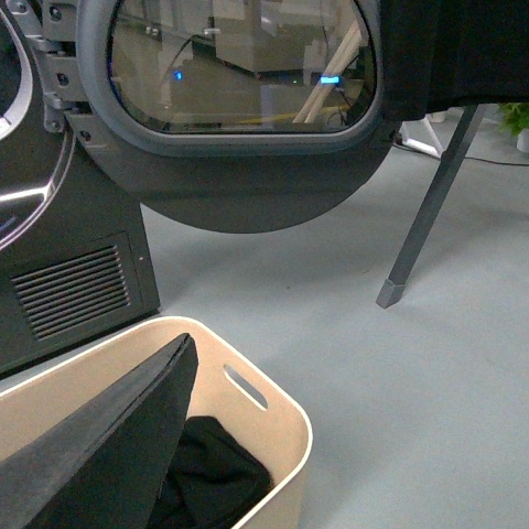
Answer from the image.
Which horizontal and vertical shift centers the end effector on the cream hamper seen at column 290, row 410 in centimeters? 5.3 left / 29.2 down
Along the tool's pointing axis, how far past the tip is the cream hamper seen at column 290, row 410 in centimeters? 24.9
